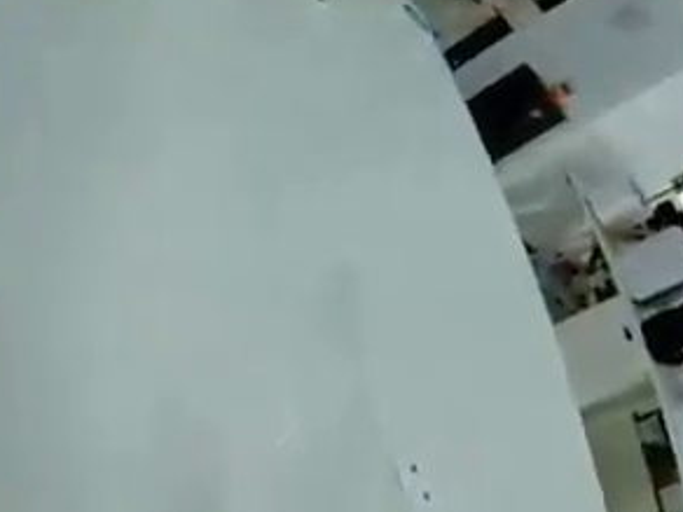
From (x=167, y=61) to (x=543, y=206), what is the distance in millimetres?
2708

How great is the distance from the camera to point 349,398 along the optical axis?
47.6cm

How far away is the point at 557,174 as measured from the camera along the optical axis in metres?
2.62

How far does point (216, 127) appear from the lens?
544 mm

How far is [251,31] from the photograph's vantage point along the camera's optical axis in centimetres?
71.5

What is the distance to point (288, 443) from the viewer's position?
397mm

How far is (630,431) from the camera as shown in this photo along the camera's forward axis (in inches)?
147.82

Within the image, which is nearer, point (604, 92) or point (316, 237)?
point (316, 237)

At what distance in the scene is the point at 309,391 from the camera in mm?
444

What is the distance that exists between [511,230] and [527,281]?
0.495 feet

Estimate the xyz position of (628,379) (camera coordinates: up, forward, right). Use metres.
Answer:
(-0.546, 1.973, 1.329)

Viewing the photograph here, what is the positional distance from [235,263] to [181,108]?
19.7 centimetres

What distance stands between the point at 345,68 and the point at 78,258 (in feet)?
2.21

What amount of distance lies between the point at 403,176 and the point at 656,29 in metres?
2.47

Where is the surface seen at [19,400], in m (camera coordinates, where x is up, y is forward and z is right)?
(-0.080, 0.262, -0.213)

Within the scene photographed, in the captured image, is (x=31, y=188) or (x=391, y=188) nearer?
(x=31, y=188)

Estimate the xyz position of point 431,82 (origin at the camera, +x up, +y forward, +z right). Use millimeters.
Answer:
(471, 1258, 224)

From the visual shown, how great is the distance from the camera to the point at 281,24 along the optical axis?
0.81 m

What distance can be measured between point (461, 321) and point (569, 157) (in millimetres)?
2224

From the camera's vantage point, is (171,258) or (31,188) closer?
(31,188)

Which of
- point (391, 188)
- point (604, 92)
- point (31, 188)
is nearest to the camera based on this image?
point (31, 188)

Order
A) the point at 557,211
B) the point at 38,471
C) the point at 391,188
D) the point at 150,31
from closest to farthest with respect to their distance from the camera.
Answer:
the point at 38,471
the point at 150,31
the point at 391,188
the point at 557,211

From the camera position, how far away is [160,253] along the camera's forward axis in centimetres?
40.6
